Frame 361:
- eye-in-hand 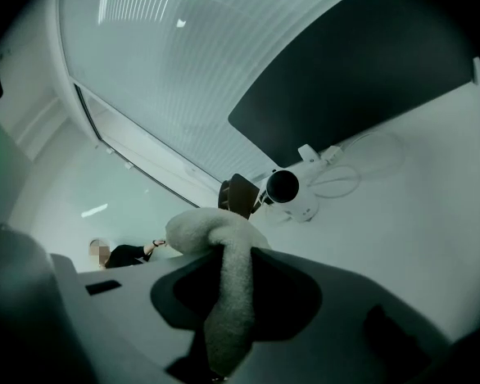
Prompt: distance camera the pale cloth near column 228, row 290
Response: Around 84 millimetres.

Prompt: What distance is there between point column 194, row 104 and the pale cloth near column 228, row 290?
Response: Around 486 millimetres.

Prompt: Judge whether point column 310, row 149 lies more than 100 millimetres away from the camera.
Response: Yes.

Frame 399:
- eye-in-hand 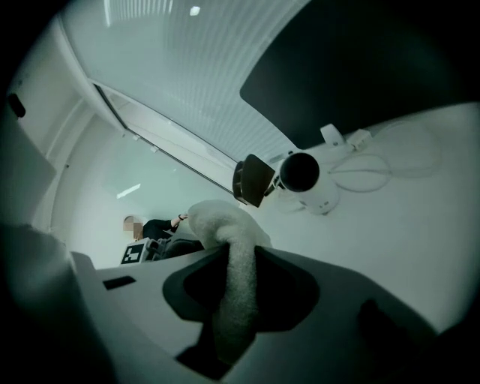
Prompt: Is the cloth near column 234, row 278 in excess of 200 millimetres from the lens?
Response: No.

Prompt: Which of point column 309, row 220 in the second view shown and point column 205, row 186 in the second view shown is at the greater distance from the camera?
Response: Point column 205, row 186 in the second view shown.

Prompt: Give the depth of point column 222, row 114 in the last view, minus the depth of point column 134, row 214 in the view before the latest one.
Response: -742 millimetres.

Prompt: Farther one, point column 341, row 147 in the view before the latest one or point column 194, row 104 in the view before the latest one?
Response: Point column 194, row 104 in the view before the latest one.

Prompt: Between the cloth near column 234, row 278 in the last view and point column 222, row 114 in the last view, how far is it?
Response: Around 475 millimetres.

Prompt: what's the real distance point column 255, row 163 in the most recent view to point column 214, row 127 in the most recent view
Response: Around 264 millimetres.

